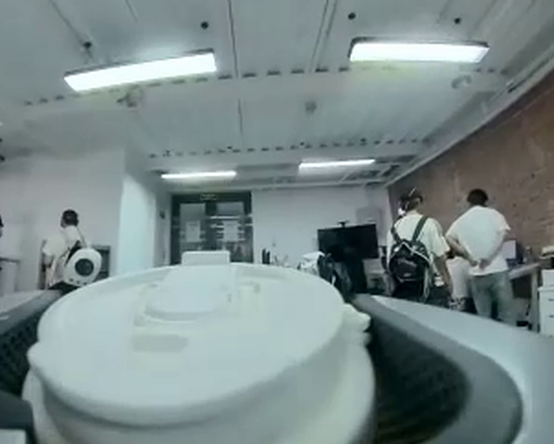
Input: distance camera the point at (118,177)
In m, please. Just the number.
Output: 3.55
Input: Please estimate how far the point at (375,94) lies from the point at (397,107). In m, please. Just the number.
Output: 0.56
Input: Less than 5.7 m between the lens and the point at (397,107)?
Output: yes
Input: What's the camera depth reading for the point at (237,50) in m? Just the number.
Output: 2.14
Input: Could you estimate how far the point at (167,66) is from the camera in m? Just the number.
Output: 1.66
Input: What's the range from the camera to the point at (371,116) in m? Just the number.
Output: 3.74
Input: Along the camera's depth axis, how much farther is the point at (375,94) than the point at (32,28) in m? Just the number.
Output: 1.83
